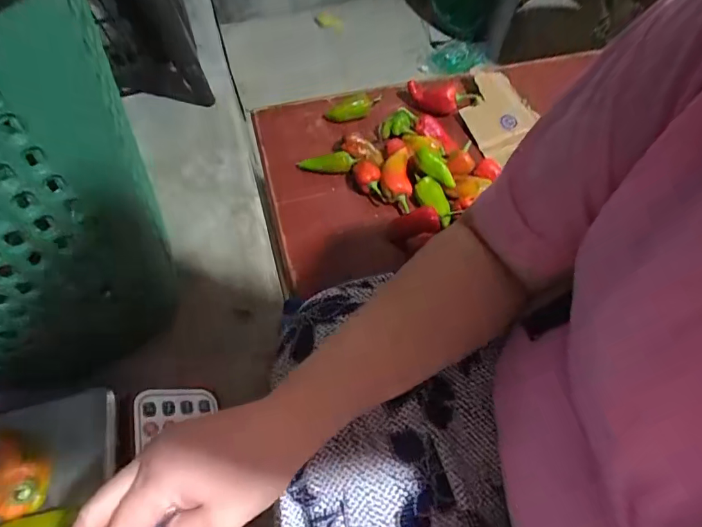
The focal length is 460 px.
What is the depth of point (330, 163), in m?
0.694
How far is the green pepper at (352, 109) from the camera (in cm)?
75.2
